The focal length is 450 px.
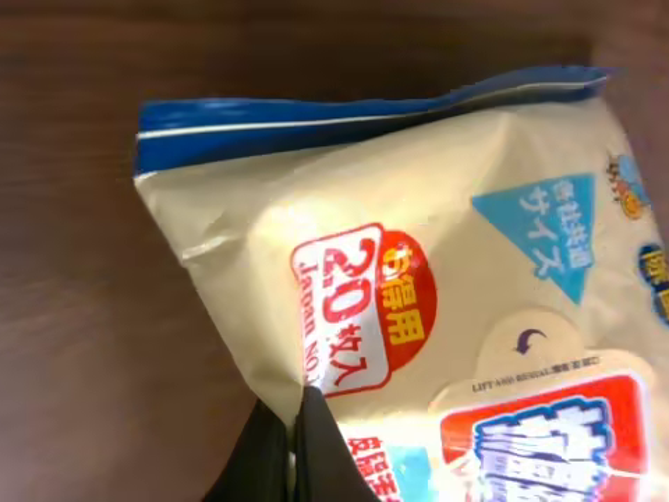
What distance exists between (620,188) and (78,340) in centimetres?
12.9

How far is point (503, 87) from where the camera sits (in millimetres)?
106

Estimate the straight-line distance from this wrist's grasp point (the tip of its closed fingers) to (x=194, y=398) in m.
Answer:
0.04

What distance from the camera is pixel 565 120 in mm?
105

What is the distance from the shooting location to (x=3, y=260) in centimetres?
8.2

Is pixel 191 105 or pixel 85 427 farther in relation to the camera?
pixel 85 427

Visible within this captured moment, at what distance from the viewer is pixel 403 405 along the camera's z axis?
9.1 cm

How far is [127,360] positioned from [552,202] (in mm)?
103

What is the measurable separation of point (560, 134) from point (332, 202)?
0.184 feet

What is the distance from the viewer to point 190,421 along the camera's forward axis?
121 mm

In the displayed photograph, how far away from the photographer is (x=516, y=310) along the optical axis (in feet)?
0.32

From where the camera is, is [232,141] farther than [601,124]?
No

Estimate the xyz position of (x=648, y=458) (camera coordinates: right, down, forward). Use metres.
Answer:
(0.072, 0.047, 0.109)

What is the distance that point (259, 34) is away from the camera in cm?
9.0

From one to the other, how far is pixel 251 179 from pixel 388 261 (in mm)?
31

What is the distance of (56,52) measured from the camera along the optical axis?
74mm

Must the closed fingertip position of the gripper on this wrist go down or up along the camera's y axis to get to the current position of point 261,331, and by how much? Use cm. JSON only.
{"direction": "up", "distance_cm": 2.0}

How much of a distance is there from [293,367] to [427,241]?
3.7 cm

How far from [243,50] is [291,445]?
0.07m

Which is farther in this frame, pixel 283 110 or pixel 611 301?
pixel 611 301

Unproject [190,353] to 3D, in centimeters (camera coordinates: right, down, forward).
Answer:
(-3.7, 2.6, 11.2)

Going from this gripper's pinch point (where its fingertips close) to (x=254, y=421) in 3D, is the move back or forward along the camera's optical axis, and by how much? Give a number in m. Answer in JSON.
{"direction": "back", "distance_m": 0.018}

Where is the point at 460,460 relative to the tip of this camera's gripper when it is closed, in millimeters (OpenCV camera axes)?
(35, 10, 2)

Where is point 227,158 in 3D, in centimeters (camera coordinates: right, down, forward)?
(-1.9, -1.6, 7.8)

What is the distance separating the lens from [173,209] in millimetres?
75
